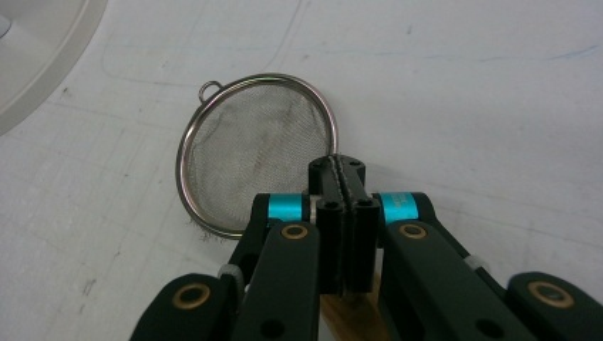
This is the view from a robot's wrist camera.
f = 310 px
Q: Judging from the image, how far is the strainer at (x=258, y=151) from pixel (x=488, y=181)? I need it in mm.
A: Around 89 millimetres.
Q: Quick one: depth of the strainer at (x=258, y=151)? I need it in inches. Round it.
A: Its depth is about 5 inches.
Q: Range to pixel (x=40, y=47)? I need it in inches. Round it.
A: The camera is 9 inches from pixel (x=40, y=47).
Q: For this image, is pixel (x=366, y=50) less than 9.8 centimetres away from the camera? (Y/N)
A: N
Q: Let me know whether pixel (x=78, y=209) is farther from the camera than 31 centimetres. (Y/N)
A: N
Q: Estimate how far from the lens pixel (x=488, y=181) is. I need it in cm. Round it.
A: Close to 10 centimetres.
